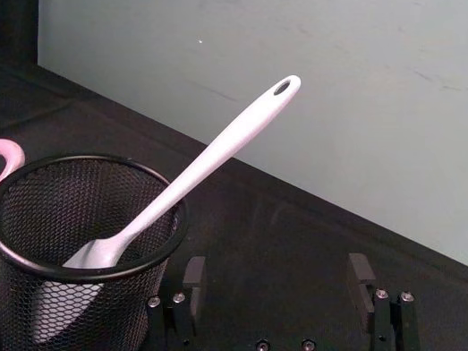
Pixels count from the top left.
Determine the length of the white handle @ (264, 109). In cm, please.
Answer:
about 12.8cm
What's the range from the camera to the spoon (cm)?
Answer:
about 19.4cm
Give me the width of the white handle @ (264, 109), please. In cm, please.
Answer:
about 1.2cm
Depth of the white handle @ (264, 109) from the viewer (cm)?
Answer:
about 18.2cm
